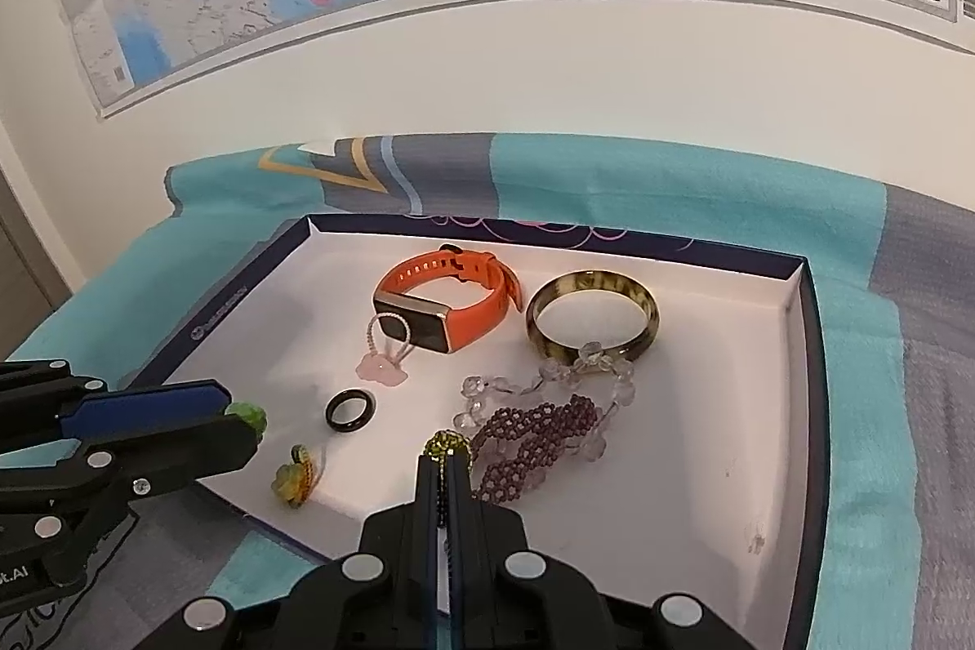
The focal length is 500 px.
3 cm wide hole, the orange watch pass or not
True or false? false
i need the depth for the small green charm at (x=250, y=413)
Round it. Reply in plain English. It's roughly 15 cm from the lens.
